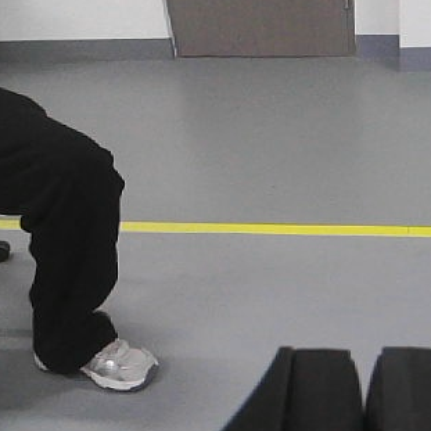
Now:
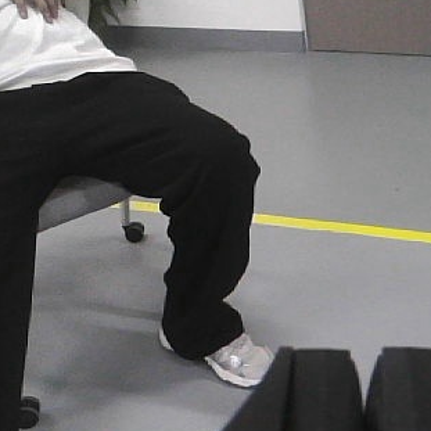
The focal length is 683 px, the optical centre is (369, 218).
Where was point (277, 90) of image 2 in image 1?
[148, 98]
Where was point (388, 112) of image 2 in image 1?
[262, 114]
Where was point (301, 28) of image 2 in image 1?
[168, 35]
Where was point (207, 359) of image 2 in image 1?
[83, 369]
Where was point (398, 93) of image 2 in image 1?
[271, 94]
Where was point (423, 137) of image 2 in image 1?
[297, 136]
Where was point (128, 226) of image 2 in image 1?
out of view
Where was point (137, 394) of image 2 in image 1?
[12, 412]
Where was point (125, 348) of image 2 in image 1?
out of view
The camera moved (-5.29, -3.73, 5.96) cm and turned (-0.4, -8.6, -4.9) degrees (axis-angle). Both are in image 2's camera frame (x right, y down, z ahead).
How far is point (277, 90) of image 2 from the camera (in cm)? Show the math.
Same point in image 1: (148, 98)
Lens distortion: small
Corrected for the turn = (148, 98) rotated by (0.4, 8.6, 4.9) degrees = (267, 84)
Shift in x = 267 − 277 = -10 px
Pixels from centre = 267 − 369 = -102 px
Depth = (focal length × move right − pixels from centre × move ahead) ÷ shift = (683 × (-5.29) − (-102) × 5.96) ÷ (-10) = (-3613.07 − (-607.92)) ÷ (-10) = -3005.15 ÷ (-10) = 300.5 cm
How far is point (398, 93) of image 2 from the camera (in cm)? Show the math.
Same point in image 1: (271, 94)
Lens distortion: small
Corrected for the turn = (271, 94) rotated by (0.4, 8.6, 4.9) degrees = (385, 87)
Shift in x = 385 − 398 = -13 px
Pixels from centre = 385 − 369 = 16 px
Depth = (focal length × move right − pixels from centre × move ahead) ÷ shift = (683 × (-5.29) − 16 × 5.96) ÷ (-13) = (-3613.07 − 95.36) ÷ (-13) = -3708.43 ÷ (-13) = 285.3 cm
